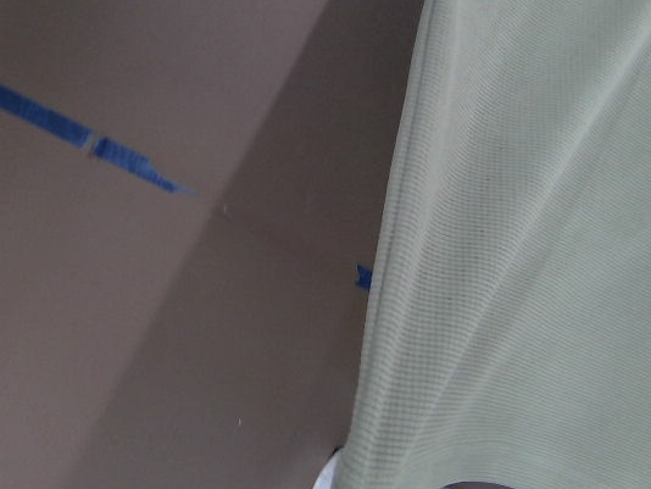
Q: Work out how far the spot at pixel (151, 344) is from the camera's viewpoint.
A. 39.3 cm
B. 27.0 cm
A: B
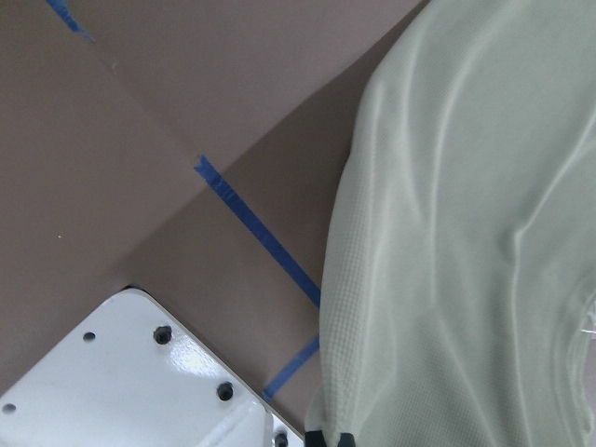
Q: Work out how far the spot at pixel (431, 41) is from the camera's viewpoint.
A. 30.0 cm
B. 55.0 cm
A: A
